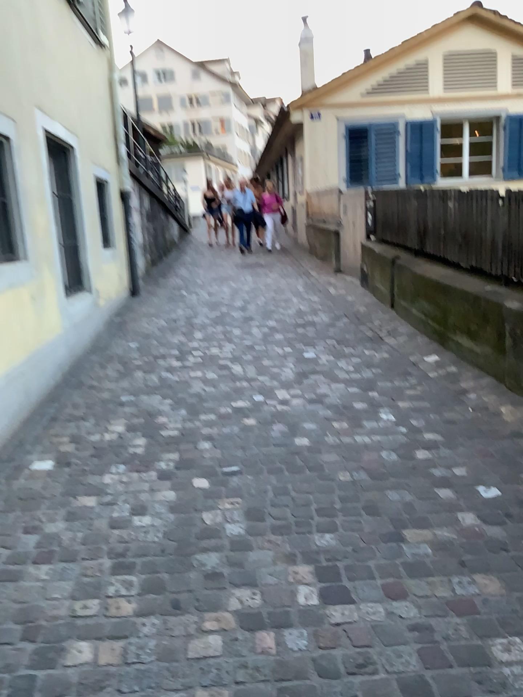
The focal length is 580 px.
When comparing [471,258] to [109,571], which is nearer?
[109,571]

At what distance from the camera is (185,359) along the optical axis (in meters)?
4.90

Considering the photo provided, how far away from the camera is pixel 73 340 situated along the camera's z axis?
15.0ft

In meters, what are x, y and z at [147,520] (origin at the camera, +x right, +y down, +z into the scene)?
(-0.48, 0.77, 2.47)

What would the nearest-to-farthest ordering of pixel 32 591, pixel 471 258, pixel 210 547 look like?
pixel 32 591 < pixel 210 547 < pixel 471 258

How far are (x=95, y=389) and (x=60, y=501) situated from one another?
5.31 ft

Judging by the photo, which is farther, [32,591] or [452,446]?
[452,446]

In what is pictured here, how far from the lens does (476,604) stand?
1.94 metres

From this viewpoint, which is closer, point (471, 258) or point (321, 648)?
point (321, 648)

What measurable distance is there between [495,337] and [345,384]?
42.6 inches

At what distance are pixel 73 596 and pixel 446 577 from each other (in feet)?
4.33

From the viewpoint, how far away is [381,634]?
181 centimetres

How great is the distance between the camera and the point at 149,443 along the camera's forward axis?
3236 millimetres

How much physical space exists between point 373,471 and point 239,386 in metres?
1.51

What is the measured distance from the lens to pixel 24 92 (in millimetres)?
3873

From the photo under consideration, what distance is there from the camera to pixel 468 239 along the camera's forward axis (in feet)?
14.6

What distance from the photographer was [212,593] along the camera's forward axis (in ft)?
6.59

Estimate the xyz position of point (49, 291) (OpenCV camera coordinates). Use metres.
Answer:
(-1.49, -0.35, 4.07)

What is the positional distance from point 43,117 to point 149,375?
209 cm

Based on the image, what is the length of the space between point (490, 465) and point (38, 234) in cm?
318

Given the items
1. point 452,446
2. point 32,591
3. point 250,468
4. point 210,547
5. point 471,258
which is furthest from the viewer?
point 471,258

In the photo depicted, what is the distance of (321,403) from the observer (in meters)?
3.84

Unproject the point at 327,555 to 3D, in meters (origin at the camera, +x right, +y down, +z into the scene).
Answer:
(0.25, 0.82, 2.21)
